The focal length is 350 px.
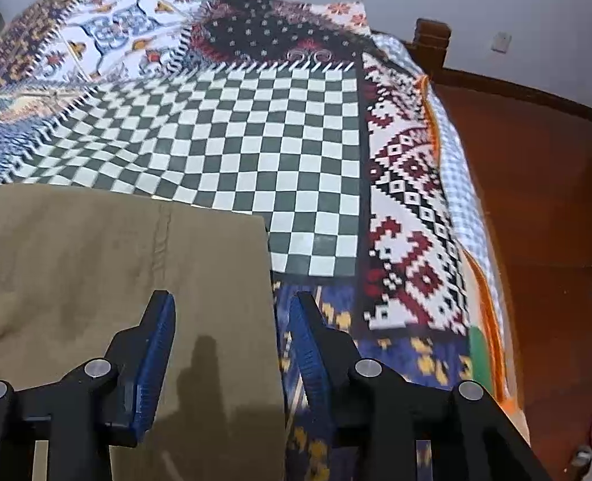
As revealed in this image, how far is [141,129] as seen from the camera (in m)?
0.275

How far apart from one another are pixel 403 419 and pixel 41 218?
0.209 metres

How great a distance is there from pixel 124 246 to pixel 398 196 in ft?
0.560

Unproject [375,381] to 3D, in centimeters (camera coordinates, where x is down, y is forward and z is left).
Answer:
(3.2, 7.5, -1.9)

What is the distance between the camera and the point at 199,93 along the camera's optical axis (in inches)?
11.32

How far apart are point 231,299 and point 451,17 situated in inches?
56.56

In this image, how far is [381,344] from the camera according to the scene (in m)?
0.175

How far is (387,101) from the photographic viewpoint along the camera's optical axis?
0.265m

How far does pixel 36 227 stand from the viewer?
166 mm

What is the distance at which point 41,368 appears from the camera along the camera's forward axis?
0.429ft

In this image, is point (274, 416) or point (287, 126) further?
point (287, 126)

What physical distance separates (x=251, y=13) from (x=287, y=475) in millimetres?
436

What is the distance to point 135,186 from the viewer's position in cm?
23.5

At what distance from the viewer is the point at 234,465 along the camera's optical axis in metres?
0.106

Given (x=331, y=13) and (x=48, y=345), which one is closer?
(x=48, y=345)

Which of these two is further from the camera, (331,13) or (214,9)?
(331,13)

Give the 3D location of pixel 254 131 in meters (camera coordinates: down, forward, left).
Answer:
(-0.084, 0.262, 0.031)

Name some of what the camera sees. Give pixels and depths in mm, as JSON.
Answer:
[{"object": "patchwork bedspread", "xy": [240, 124], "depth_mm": 266}, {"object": "khaki pants", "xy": [58, 295], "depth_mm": 151}]
